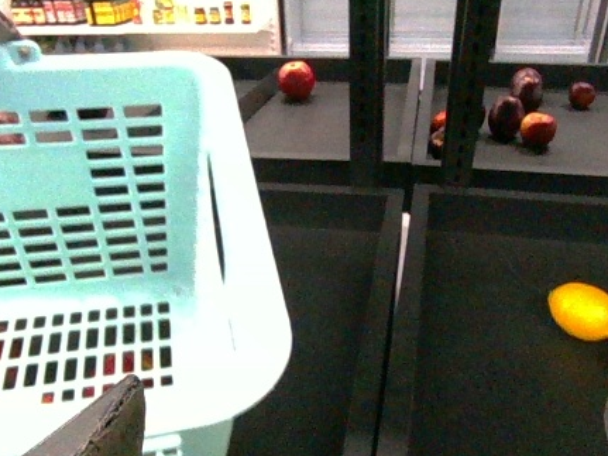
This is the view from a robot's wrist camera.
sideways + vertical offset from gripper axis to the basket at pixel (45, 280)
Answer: left: 24.3 cm, down: 16.6 cm
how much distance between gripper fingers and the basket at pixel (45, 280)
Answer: 43.4 cm
